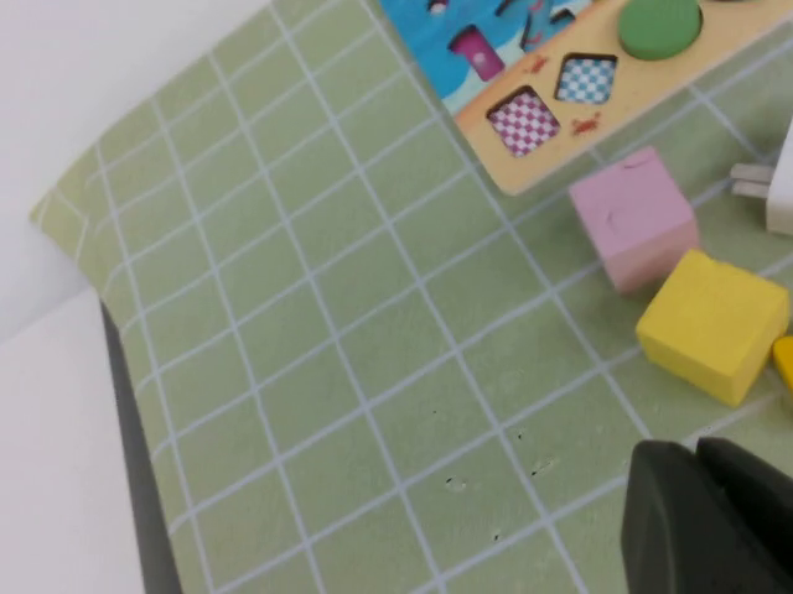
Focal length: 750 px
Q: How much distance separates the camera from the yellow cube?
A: 257 mm from the camera.
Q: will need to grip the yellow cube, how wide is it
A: I'd estimate 44 mm.
